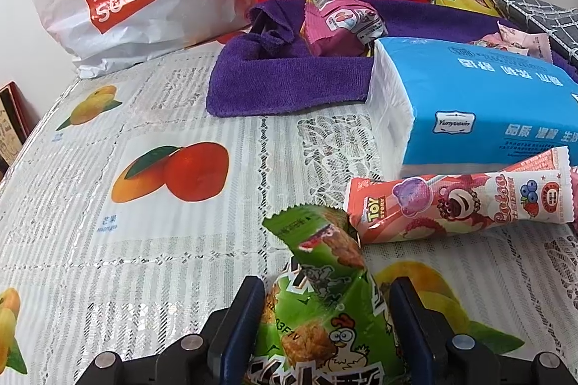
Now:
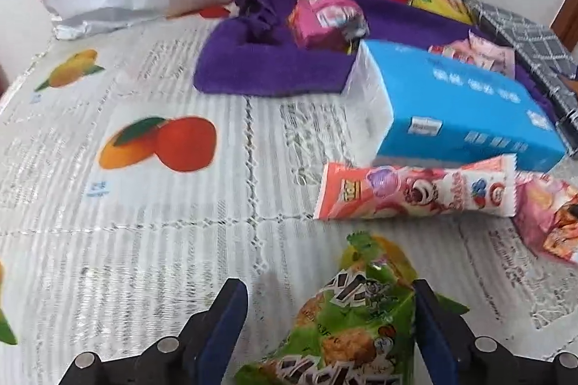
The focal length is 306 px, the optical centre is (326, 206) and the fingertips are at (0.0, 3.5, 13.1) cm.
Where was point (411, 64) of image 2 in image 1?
[432, 55]
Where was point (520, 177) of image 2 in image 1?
[577, 173]
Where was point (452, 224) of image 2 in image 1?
[502, 240]
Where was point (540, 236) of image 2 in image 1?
out of view
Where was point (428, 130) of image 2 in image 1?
[459, 127]
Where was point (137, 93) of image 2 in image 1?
[151, 124]
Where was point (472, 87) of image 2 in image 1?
[506, 73]
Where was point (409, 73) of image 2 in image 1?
[430, 65]
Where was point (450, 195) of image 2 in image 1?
[495, 204]
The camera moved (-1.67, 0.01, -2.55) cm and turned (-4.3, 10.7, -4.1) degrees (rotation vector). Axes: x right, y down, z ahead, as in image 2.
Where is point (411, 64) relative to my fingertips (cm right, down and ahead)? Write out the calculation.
Match in image 1: (432, 55)
Lens distortion: too large to triangulate
Estimated depth ≈ 16.9 cm
Right of the camera ≈ 5.2 cm
Down from the camera ≈ -8.8 cm
From the fingertips = (right, down, depth) - fingertips = (5.2, -8.8, 16.9) - (0.0, 3.5, 13.1) = (5.2, -12.3, 3.8) cm
Between the fingers? no
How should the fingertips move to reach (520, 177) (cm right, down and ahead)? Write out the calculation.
Match in image 1: (577, 173)
Lens distortion: too large to triangulate
Estimated depth ≈ 16.1 cm
Right of the camera ≈ 12.0 cm
Down from the camera ≈ -1.8 cm
From the fingertips = (right, down, depth) - fingertips = (12.0, -1.8, 16.1) - (0.0, 3.5, 13.1) = (12.0, -5.3, 3.0) cm
Between the fingers? no
